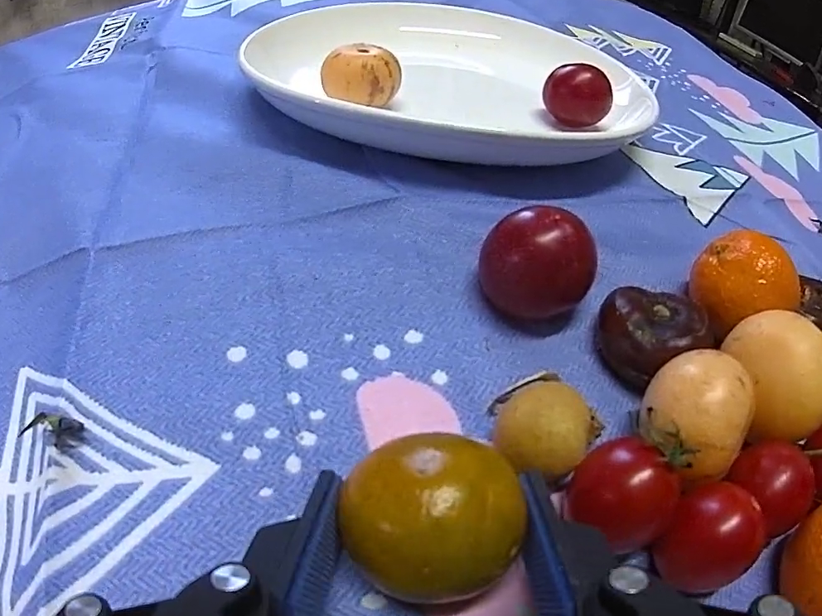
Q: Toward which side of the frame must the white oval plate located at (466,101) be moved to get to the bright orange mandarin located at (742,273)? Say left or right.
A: right
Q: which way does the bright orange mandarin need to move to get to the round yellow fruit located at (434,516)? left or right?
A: left
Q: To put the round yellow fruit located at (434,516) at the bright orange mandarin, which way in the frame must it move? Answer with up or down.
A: up
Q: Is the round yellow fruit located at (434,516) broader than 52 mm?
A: no
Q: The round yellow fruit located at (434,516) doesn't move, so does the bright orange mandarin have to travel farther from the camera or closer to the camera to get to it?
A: closer
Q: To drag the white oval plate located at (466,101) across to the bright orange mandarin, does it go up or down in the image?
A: down
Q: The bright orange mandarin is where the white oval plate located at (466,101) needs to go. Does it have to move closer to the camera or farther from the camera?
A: closer
